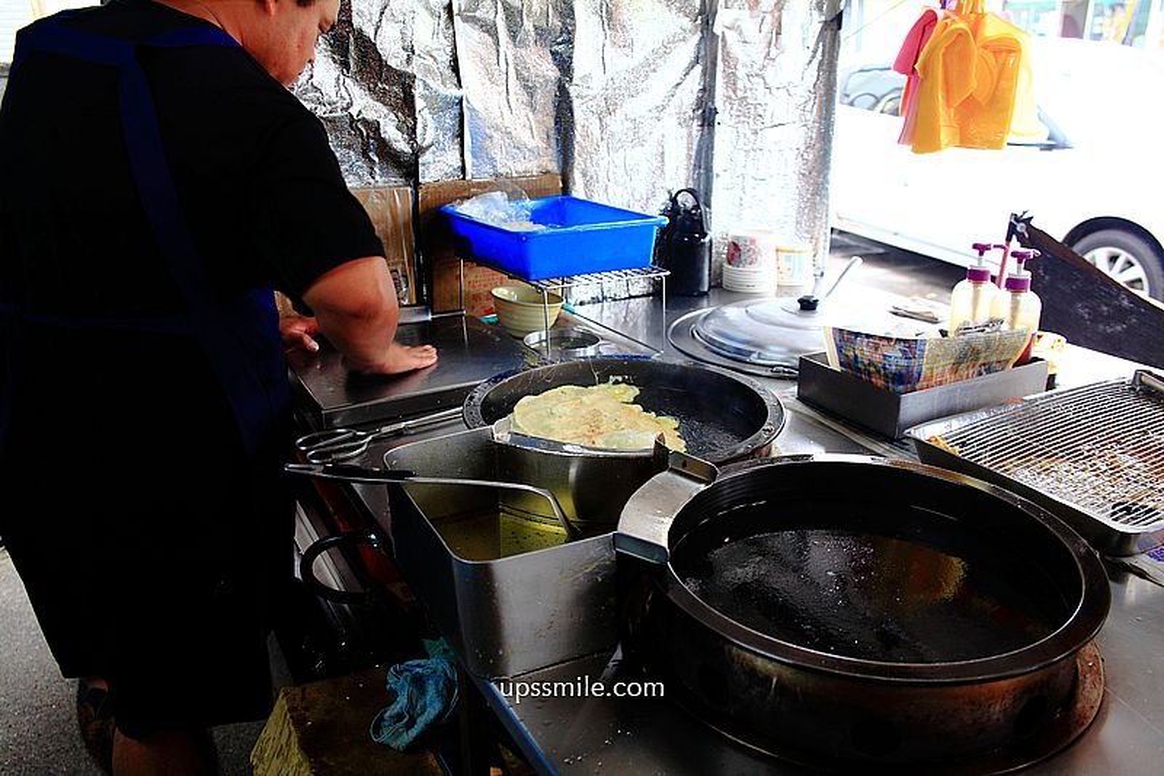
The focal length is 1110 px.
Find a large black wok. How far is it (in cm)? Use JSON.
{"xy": [864, 612], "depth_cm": 107.6}
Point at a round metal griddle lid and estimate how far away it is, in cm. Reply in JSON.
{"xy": [766, 329], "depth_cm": 200.5}
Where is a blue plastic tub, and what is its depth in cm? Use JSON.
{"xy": [560, 238], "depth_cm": 192.4}
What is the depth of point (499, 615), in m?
1.044
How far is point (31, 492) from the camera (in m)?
1.455
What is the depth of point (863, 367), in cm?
159.4
